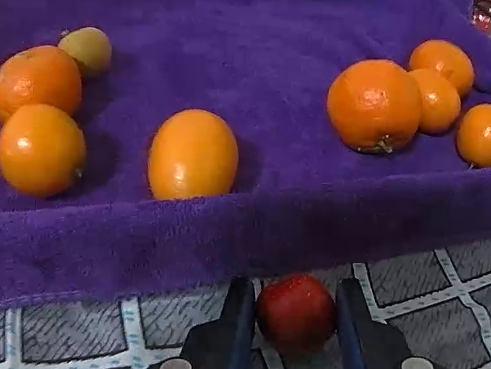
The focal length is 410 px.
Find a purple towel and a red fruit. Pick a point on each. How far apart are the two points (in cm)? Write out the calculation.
Purple towel: pixel (233, 245), depth: about 12.0 cm
Red fruit: pixel (296, 319), depth: about 11.1 cm
Offset across the image: about 2.7 cm
Depth offset = 12.0 - 11.1 = 0.9 cm
Straight-line distance = sqrt(offset across the image^2 + depth offset^2) = sqrt(2.7^2 + 0.9^2) = 2.8 cm
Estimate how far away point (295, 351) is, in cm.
11.8
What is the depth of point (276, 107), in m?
0.196
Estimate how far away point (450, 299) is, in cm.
15.4
